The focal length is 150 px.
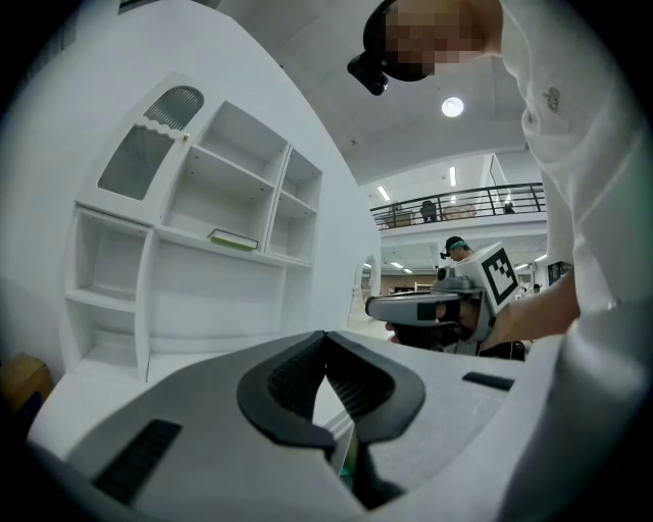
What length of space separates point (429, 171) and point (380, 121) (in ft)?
7.563

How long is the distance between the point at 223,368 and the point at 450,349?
0.722 feet

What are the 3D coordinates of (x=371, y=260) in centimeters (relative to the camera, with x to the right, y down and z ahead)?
(58.2, 1.4, 192.7)

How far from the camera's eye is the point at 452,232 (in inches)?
119.55

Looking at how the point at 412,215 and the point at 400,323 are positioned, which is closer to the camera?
the point at 400,323

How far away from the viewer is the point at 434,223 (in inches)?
132.97

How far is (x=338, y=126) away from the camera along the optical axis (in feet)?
11.747

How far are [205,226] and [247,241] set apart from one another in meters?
0.304

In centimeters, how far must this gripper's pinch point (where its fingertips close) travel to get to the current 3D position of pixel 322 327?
121.4

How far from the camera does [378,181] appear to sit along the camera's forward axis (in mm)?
5035

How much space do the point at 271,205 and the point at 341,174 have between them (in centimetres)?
121.7

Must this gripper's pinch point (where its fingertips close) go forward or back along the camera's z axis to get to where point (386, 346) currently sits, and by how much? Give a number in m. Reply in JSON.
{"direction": "back", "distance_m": 0.026}

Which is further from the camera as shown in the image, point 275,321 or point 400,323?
point 275,321

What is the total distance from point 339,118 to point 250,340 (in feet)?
16.628

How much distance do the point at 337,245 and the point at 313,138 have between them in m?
1.048

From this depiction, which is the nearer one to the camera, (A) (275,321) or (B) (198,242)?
(B) (198,242)

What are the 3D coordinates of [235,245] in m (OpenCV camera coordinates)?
(-0.327, -0.051, 0.505)

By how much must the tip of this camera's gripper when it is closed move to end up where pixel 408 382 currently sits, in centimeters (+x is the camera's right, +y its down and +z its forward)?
(2.5, -0.3, -6.2)

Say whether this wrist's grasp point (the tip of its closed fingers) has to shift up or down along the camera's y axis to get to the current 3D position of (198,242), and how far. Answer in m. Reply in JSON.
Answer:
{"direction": "up", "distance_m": 0.116}

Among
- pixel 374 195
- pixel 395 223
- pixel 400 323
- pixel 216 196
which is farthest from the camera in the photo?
pixel 374 195

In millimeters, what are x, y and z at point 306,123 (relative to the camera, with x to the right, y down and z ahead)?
(-183, -1259, 1150)

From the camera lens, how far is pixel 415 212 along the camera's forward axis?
396.7 centimetres

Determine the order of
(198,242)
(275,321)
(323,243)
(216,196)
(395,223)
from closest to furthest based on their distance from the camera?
(198,242)
(216,196)
(275,321)
(323,243)
(395,223)

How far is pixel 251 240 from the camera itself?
20.90 inches

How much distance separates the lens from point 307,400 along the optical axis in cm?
8.0

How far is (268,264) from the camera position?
0.876 m

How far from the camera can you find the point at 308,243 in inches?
33.47
